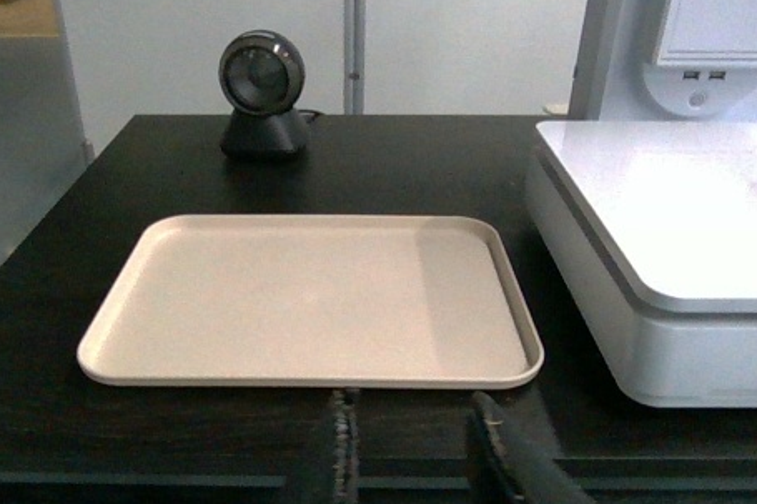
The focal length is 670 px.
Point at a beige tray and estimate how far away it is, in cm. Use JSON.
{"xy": [220, 300], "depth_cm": 50.1}
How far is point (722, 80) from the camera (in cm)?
63.3
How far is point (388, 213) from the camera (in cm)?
62.6
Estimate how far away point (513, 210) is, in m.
0.63
